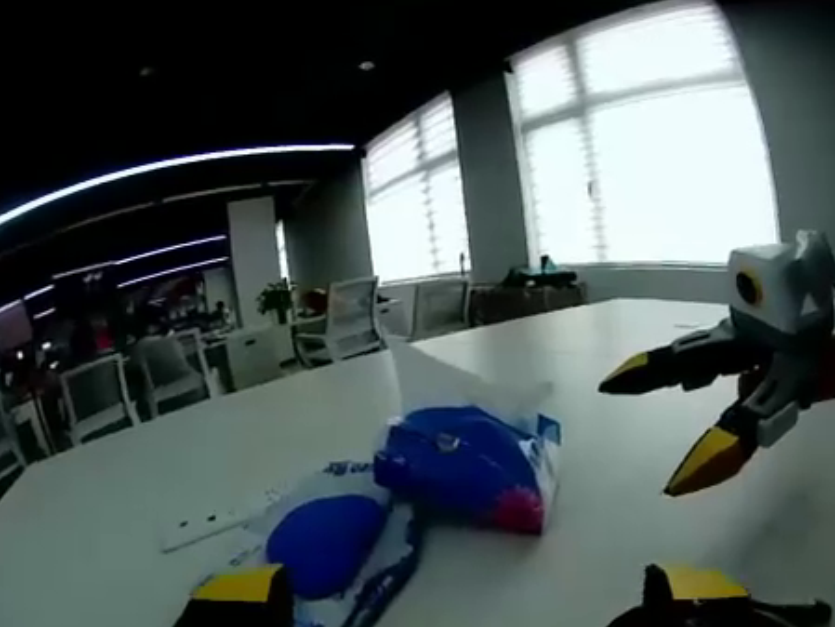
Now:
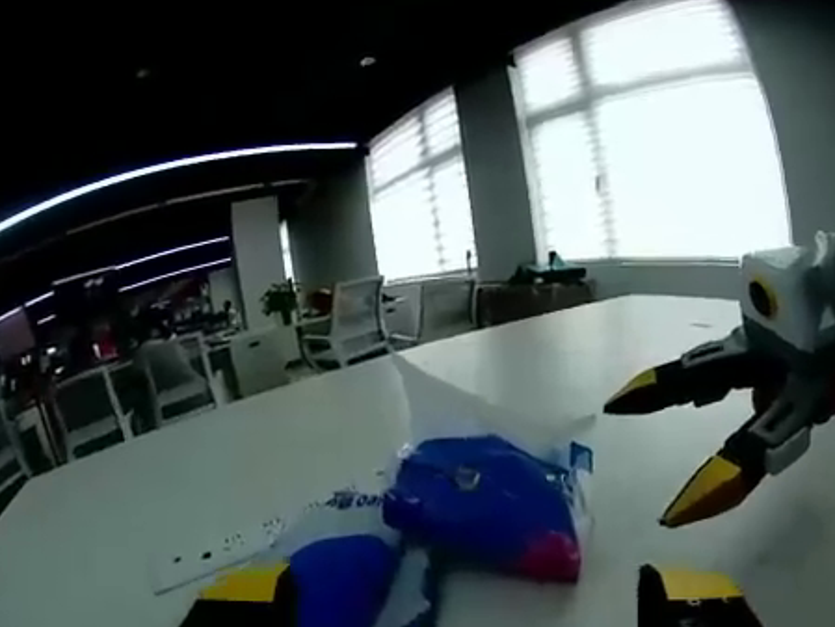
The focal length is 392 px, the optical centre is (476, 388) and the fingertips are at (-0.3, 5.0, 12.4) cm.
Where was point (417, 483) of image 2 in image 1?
[404, 446]
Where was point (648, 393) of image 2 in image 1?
[639, 375]
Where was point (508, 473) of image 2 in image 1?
[483, 438]
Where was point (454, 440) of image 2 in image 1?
[438, 409]
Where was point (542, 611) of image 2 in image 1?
[512, 556]
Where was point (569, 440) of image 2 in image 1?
[537, 410]
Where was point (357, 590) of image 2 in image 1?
[348, 540]
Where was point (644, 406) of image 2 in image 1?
[635, 387]
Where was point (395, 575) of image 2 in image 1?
[382, 527]
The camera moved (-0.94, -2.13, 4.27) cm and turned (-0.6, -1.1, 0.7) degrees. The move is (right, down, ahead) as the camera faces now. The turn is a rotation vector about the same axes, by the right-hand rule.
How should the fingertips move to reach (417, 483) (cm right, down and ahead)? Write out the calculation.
Same point in image 1: (404, 446)
Lens distortion: small
Corrected for the turn = (404, 446) rotated by (0.6, 1.1, -0.7) degrees = (413, 442)
Disparity in y = 442 - 483 = -41 px
Pixels from centre = 442 - 388 = 54 px
Depth = (focal length · move down - pixels from centre · move ahead) / disparity = (392 · (-2.13) - 54 · 4.27) / (-41) = (-834.96 - 230.58) / (-41) = -1065.54 / (-41) = 26.0 cm
Right of the camera ≈ -4.1 cm
Down from the camera ≈ 6.5 cm
Offset = (right, down, depth) - fingertips = (-4.1, 6.5, 26.0) - (-0.3, 5.0, 12.4) = (-3.8, 1.5, 13.6) cm
Between the fingers? no
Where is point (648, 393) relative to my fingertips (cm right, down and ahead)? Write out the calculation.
Same point in image 1: (639, 375)
Lens distortion: too large to triangulate
Estimated depth ≈ 27.3 cm
Right of the camera ≈ 12.8 cm
Down from the camera ≈ 0.4 cm
Offset = (right, down, depth) - fingertips = (12.8, 0.4, 27.3) - (-0.3, 5.0, 12.4) = (13.1, -4.6, 14.9) cm
Between the fingers? no
